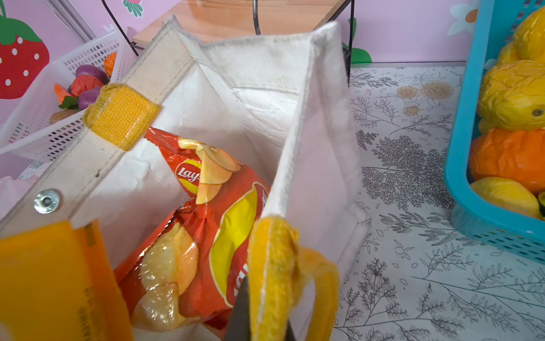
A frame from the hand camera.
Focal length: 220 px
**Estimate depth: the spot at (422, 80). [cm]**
37.6 centimetres

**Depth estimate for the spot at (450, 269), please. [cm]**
24.0 centimetres

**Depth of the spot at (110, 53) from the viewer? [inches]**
23.3 inches

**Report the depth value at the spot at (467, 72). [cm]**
23.0 centimetres

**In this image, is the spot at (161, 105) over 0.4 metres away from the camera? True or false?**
false

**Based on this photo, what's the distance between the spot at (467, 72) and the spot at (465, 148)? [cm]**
9.0 centimetres

